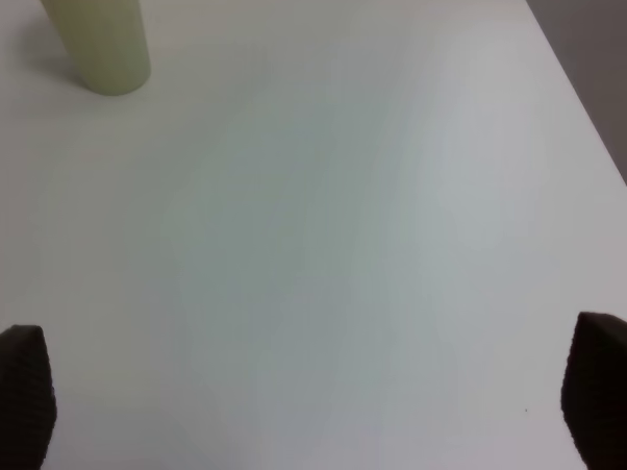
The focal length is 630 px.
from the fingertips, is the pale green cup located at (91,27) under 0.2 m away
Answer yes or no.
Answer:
No.
